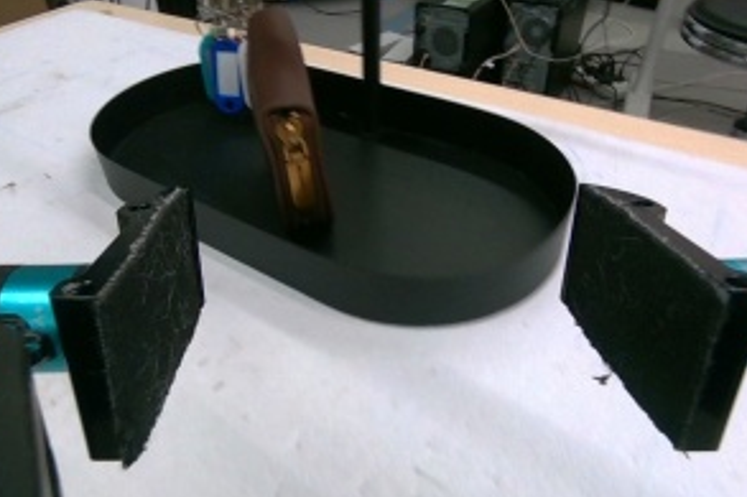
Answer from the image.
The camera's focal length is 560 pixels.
Quick one: is the brown pouch under 2in wide? Answer yes or no.
Answer: yes
Work out how long the brown pouch is. Give it in inches.
Answer: 4.3
what is distance between the brown pouch located at 281,93 and the black oval tray located at 452,184
Give it in inches.
Answer: 4.9
